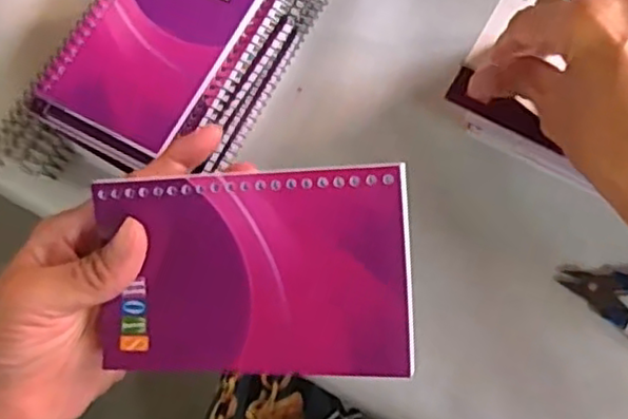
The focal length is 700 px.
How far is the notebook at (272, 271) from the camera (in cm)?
27.7
